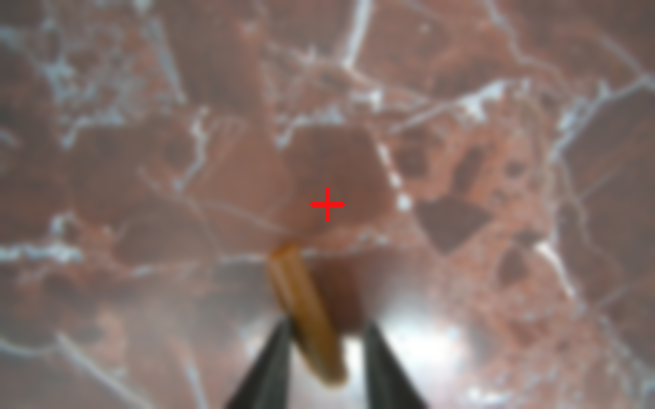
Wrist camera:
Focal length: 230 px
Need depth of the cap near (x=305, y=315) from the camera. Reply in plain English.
In camera coordinates, the cap near (x=305, y=315) has a depth of 91 mm.
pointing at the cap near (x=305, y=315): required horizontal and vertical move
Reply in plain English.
Pointing the fingers straight at the cap near (x=305, y=315) calls for a shift of 7 mm to the left and 10 mm up.
